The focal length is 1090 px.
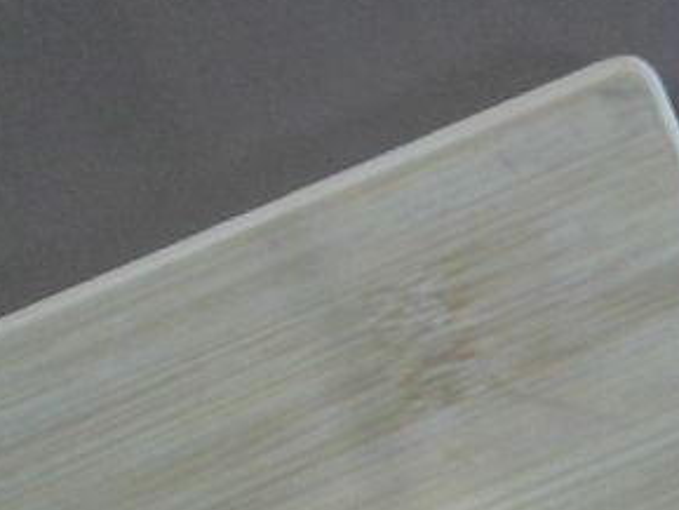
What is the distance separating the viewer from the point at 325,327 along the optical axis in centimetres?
14.8

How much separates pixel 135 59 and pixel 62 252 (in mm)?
30

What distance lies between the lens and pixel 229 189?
0.16 metres

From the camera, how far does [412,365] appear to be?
14.8 centimetres

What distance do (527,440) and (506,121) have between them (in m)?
0.04

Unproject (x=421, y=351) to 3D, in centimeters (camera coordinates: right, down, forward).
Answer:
(1.1, 1.3, 14.8)

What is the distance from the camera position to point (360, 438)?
149mm

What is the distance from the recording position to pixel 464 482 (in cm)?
14.9

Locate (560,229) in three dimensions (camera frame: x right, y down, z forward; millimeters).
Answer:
(30, -4, 148)

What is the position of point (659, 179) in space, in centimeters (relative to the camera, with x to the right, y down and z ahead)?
(4.3, -1.0, 14.8)

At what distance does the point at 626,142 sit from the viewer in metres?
0.15

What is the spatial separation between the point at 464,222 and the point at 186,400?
0.04 metres

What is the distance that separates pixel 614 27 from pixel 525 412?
5.9 centimetres

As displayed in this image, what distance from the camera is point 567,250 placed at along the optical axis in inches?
5.82

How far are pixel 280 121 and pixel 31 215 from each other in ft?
0.13

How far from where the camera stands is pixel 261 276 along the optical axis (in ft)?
0.48

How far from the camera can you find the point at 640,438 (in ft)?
0.49
